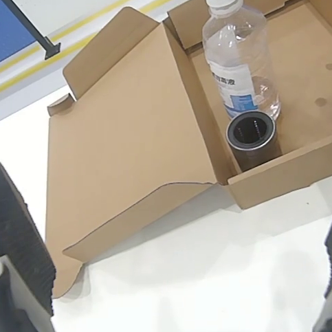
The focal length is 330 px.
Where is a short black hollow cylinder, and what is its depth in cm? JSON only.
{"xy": [254, 137], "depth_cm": 35.2}
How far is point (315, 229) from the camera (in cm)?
32.9
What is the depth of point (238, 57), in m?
0.316
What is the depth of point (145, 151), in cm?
40.3
